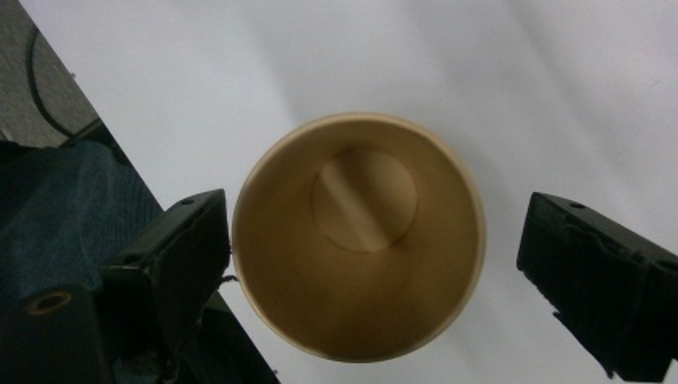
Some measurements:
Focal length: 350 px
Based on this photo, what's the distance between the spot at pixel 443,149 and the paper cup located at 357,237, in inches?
Roughly 3.8 inches.

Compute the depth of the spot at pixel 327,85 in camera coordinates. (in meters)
The depth is 0.176 meters.

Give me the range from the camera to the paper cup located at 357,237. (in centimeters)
The camera is 18.1 centimeters from the paper cup located at 357,237.

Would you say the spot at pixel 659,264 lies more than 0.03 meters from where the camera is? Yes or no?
yes

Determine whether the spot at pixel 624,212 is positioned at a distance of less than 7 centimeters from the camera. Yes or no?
no

